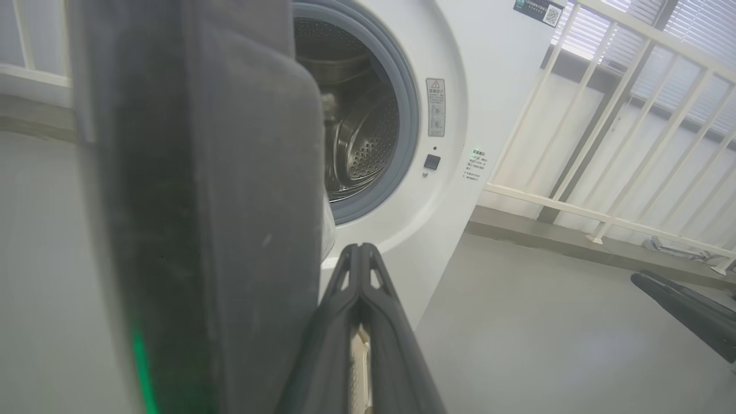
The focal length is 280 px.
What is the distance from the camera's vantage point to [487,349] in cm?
76.4

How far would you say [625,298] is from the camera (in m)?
1.238

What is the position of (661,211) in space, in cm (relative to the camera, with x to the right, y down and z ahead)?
(166.2, -6.2, 154.2)

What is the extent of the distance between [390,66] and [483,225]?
1159 mm

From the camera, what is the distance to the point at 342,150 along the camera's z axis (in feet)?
2.556

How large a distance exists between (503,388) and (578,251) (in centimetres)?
117.5

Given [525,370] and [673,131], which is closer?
[525,370]

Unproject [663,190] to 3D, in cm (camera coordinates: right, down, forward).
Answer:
(160.2, -17.6, 147.1)

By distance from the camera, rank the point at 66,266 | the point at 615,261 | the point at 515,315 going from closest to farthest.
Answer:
the point at 66,266 < the point at 515,315 < the point at 615,261

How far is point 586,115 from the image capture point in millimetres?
1335

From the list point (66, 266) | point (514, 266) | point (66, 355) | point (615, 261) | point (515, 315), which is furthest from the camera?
point (615, 261)

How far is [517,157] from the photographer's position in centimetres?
141.1

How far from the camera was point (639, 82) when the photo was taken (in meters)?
1.250

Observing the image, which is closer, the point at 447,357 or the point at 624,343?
the point at 447,357

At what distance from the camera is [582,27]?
1146 mm

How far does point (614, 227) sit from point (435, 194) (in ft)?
5.741

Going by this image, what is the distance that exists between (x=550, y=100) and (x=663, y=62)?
0.528 m

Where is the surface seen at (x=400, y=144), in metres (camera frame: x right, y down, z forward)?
(0.048, -0.120, 0.434)

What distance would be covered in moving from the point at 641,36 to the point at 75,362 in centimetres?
204.8

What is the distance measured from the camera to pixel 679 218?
1573 mm

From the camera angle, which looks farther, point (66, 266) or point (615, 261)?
point (615, 261)

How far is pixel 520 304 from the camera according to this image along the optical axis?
0.991 m

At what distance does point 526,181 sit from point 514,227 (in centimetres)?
25.4
